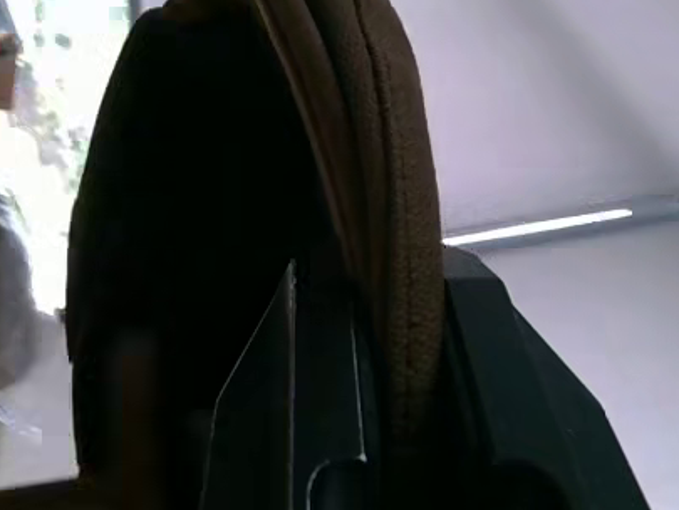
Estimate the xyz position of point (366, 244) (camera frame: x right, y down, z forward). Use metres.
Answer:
(0.003, -0.001, 0.071)

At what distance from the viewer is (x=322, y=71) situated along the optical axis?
0.075 metres

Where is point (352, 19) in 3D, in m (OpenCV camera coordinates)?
(0.002, -0.028, 0.079)

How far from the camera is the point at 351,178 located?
0.235 ft

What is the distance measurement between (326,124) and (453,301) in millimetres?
24

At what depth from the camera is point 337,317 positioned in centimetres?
6.9

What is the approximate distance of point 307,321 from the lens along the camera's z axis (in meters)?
0.069

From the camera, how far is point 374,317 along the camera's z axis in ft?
0.223

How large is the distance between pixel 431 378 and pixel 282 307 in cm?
1.7

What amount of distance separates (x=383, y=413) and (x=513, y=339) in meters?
0.016

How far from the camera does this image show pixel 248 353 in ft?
0.218

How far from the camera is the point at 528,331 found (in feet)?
0.236

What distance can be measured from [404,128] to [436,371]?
0.026 metres

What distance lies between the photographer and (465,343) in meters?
0.067

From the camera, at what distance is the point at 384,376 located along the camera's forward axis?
6.6 centimetres

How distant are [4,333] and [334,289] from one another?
0.703 meters

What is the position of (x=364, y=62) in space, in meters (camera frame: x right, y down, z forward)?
(0.003, -0.022, 0.075)
